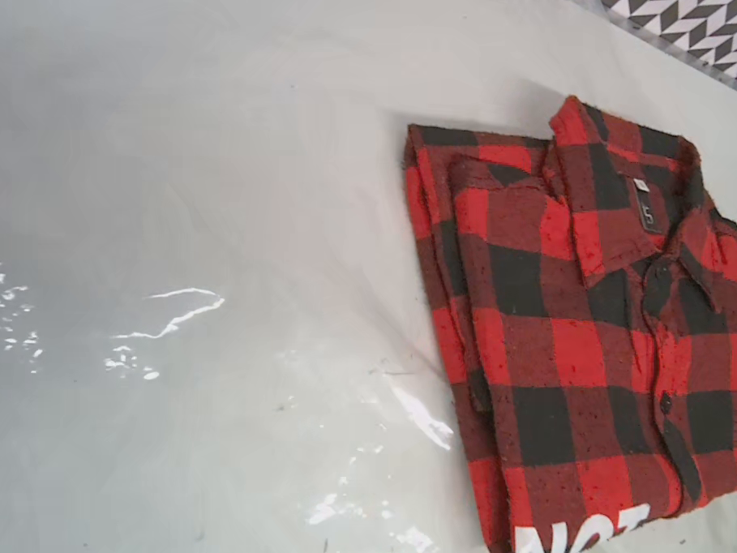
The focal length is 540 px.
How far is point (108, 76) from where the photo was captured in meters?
0.252

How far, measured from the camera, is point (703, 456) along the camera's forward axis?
13.16 inches

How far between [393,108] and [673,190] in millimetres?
216

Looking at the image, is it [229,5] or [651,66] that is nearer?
[229,5]

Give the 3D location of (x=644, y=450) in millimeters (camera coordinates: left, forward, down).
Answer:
(-159, 307, 93)

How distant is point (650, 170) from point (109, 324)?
1.153ft

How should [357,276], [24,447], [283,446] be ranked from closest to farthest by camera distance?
1. [24,447]
2. [283,446]
3. [357,276]

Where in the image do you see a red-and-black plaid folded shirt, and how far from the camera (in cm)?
(609, 357), 30.9 cm

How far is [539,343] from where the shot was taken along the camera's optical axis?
28.4 cm

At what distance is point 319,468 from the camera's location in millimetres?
256

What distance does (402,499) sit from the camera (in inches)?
10.81

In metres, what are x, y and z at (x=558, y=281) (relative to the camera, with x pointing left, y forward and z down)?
(-0.109, 0.306, 0.003)

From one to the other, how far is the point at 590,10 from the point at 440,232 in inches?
12.46

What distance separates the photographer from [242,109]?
284 millimetres

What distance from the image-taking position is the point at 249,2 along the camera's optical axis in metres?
0.300

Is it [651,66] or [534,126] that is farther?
[651,66]

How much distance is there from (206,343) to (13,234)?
0.273 feet

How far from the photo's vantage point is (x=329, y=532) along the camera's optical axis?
0.251 meters
